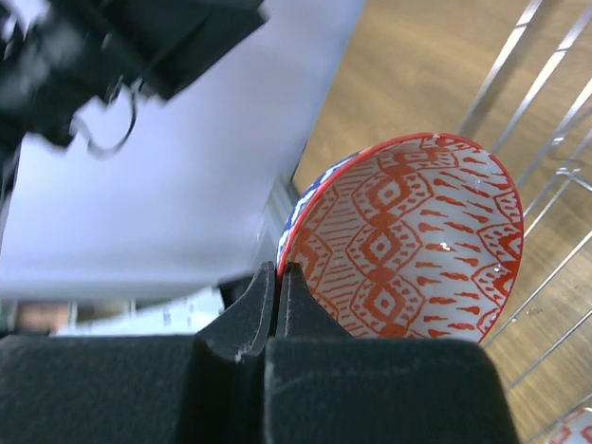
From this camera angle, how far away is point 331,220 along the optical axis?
16.5 centimetres

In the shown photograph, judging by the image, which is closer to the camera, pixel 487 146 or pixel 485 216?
pixel 485 216

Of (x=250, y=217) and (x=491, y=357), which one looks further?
(x=250, y=217)

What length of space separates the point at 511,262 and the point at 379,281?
0.062 metres

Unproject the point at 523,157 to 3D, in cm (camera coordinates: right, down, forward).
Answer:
(18.0, -5.1, 29.2)

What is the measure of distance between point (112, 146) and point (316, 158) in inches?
12.64

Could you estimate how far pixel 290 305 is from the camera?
10.1cm

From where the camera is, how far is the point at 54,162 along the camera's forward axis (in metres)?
0.568

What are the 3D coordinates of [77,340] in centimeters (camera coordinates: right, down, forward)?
(-2.1, 1.1, 3.5)

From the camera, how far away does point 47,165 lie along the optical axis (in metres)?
0.568

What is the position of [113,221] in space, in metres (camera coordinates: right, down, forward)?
(-0.329, -0.001, 0.669)

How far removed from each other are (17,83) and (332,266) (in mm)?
251

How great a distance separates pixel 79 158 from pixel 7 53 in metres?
0.351

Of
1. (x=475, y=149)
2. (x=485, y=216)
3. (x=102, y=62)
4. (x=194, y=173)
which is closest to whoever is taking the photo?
(x=475, y=149)

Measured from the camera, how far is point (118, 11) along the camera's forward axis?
0.217 meters

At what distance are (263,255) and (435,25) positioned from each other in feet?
1.637

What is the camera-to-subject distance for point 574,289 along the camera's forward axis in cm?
25.2

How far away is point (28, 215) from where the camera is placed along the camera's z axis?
61.0 cm

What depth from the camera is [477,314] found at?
18.0cm

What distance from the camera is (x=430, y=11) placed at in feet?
1.296

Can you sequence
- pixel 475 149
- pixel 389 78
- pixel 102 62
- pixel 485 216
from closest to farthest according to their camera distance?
pixel 475 149 < pixel 485 216 < pixel 102 62 < pixel 389 78

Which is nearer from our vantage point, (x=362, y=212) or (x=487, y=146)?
(x=362, y=212)

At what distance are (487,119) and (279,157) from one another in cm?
42.0
